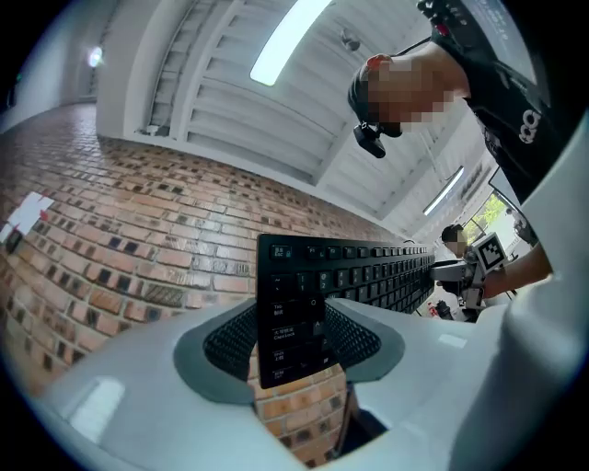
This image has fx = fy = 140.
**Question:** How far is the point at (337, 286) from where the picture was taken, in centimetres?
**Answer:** 10.8

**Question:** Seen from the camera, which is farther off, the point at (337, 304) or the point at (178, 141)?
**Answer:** point at (178, 141)

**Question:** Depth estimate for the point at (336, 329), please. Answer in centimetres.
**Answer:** 7.9

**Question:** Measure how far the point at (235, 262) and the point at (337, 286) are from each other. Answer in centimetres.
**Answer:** 44.5

